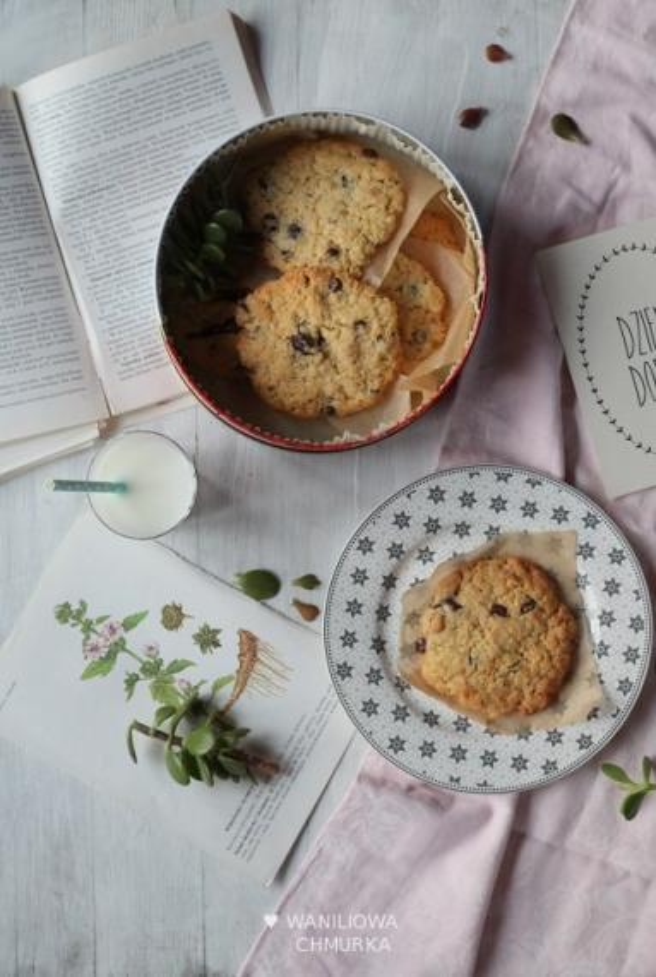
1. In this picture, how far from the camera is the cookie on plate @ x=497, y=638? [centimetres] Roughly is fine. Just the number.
102
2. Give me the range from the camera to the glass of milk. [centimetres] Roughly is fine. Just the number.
105
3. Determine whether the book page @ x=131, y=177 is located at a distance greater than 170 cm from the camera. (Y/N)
N
